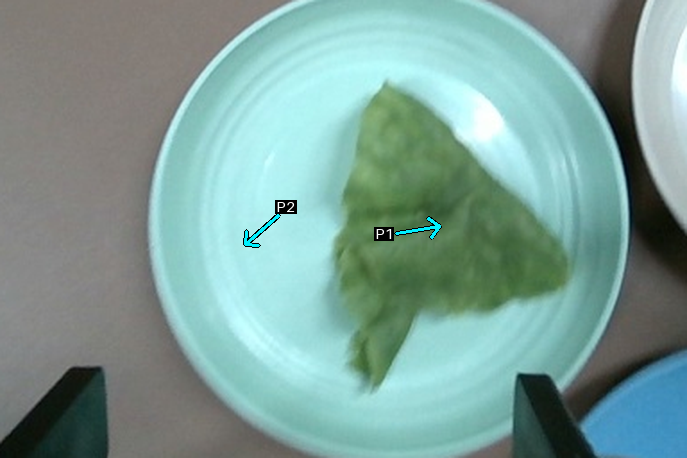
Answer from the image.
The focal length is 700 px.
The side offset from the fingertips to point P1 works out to 1.8 inches to the right.
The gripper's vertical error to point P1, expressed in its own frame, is 0.6 inches up.
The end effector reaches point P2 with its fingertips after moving 1.4 inches to the left, 0.3 inches up and 5.3 inches forward.
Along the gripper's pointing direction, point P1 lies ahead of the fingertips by 5.1 inches.
